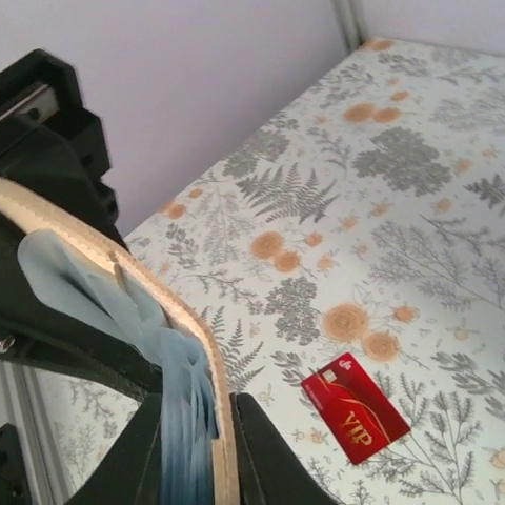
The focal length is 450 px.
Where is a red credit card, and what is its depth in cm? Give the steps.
Pixel: (366, 423)
Edges: (327, 365), (382, 447)
Apparent size = √((382 - 327)² + (447 - 365)²) = 99 px
Physical size ≈ 8.1 cm
Distance from the camera = focal length · physical size / apparent size = 450 · 8.1 / 99 = 36.8 cm
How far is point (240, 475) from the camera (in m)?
0.067
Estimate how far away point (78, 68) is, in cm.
58.1
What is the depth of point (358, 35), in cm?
72.7
